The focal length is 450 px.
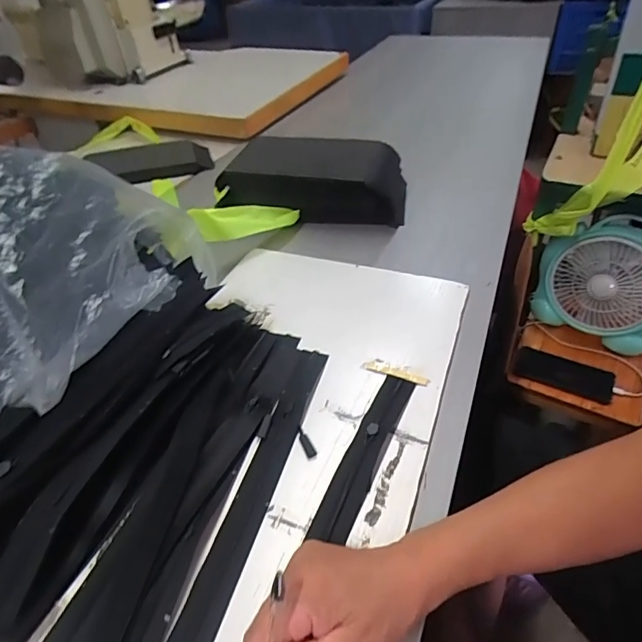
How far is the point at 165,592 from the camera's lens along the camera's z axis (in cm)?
32.6

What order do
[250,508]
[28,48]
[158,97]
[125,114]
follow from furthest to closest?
1. [28,48]
2. [158,97]
3. [125,114]
4. [250,508]

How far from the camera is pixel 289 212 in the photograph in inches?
27.33

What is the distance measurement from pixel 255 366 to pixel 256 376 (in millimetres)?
16

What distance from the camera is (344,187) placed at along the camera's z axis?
65.6cm

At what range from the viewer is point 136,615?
0.32m

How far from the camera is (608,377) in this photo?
82.7cm

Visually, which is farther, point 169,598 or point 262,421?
point 262,421

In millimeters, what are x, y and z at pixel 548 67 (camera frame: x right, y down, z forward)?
(1080, -1202, 2149)

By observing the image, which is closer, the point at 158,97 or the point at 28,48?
the point at 158,97

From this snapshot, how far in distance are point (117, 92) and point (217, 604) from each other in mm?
1261

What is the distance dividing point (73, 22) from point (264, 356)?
3.622ft

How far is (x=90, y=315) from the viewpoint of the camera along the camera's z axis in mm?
398

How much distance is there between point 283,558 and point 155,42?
1346mm

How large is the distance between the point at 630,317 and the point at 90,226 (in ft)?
2.99

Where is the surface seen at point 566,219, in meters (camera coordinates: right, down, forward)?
(0.423, -0.174, 0.779)

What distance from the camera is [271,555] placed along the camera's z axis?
345 mm

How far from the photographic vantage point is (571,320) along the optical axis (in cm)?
90.5

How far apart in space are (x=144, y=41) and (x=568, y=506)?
4.626 feet

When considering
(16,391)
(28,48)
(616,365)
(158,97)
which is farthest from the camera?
(28,48)

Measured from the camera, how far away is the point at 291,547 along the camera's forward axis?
0.35 metres

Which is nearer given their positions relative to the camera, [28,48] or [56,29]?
[56,29]

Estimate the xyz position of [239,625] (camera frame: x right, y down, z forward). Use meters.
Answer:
(-0.056, 0.209, 0.311)
